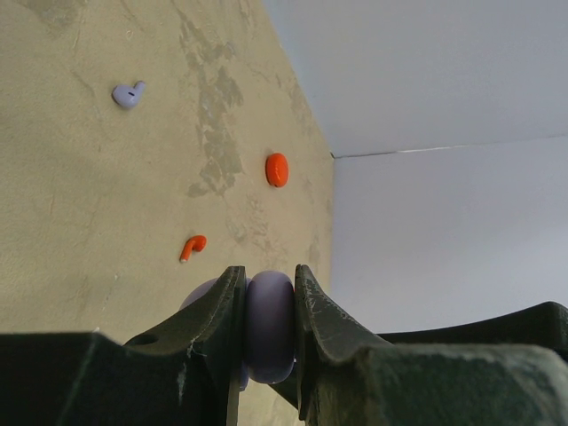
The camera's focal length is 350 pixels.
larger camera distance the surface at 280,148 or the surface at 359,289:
the surface at 359,289
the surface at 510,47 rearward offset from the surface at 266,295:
46.3 centimetres
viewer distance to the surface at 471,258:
77.1 centimetres
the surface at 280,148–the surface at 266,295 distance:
44.4 centimetres
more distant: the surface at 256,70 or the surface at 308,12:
the surface at 308,12
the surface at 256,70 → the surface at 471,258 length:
62.1 centimetres
